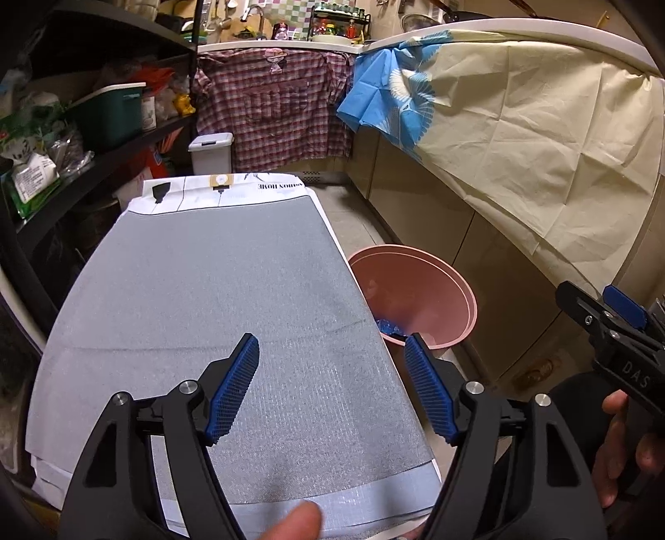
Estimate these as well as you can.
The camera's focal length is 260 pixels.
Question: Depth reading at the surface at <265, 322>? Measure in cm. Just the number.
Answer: 28.6

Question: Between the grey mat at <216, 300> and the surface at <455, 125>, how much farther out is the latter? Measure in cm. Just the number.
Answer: 15.2

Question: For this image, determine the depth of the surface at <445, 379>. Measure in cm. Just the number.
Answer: 7.9

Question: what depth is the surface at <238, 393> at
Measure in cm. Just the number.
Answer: 8.4

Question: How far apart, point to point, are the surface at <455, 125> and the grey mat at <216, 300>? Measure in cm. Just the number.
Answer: 57.3

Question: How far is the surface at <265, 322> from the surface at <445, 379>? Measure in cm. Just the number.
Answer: 23.9

